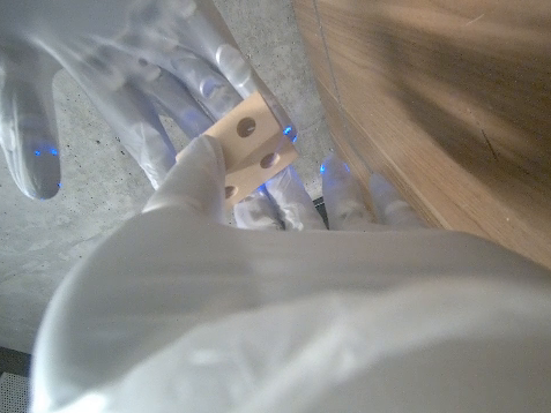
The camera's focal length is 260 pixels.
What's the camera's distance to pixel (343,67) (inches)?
15.3 inches
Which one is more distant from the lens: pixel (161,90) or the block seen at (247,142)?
Pixel (161,90)
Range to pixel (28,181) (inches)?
6.4 inches
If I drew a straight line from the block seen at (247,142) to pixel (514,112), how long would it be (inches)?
5.6 inches
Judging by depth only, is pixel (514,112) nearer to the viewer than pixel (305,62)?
Yes
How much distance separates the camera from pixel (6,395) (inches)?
43.0 inches
